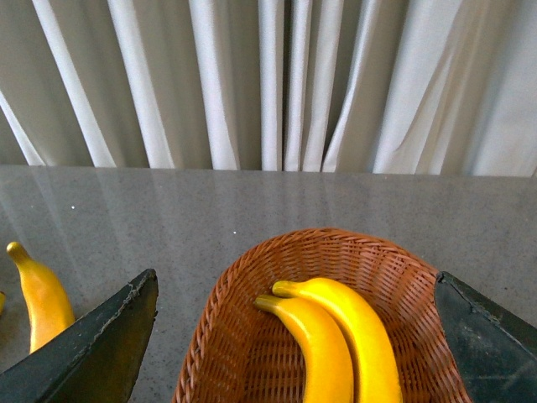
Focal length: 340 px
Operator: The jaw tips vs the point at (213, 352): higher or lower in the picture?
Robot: higher
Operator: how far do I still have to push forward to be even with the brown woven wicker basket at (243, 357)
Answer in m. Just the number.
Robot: 0.122
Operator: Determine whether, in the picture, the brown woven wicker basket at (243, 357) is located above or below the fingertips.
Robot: below
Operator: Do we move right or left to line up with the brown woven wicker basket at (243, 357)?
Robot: left
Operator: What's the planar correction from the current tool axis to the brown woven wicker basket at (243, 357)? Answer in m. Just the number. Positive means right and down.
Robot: (-0.032, 0.209)
